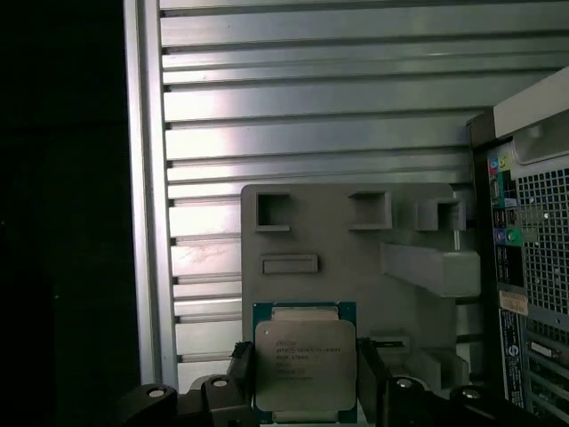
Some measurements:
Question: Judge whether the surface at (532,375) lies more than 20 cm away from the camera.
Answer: yep

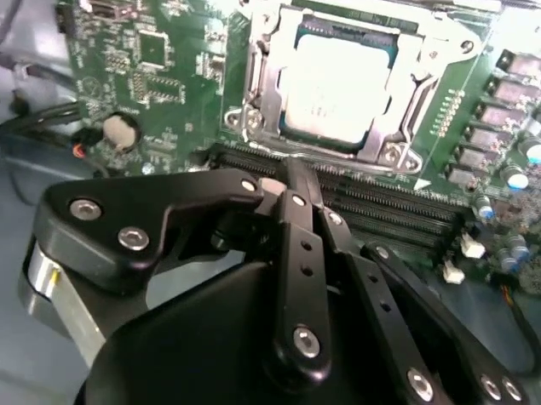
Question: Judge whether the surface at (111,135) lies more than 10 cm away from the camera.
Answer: yep

